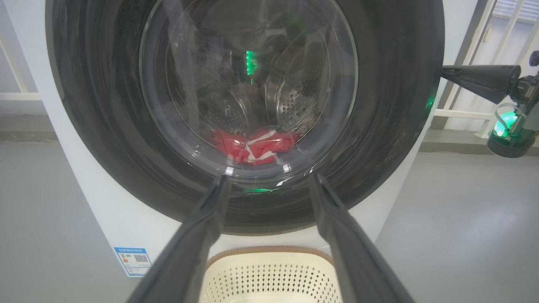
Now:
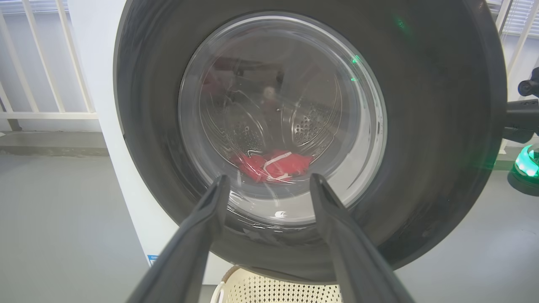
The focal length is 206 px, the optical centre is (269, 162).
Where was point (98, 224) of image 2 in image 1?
[66, 214]
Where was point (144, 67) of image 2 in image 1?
[85, 14]
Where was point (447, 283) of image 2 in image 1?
[434, 266]
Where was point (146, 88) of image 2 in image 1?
[90, 42]
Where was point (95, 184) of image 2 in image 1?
[63, 172]
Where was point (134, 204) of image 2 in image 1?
[93, 191]
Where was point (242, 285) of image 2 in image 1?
[222, 276]
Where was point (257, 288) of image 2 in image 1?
[239, 279]
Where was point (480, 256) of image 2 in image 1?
[466, 238]
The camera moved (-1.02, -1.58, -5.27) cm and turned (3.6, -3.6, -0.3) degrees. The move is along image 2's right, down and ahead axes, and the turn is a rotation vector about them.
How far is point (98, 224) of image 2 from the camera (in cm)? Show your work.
In image 1: (66, 214)
Lens distortion: too large to triangulate
Depth by eye ≈ 78.6 cm
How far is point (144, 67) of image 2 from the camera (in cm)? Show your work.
In image 1: (85, 14)
Lens distortion: too large to triangulate
Depth by eye ≈ 28.9 cm
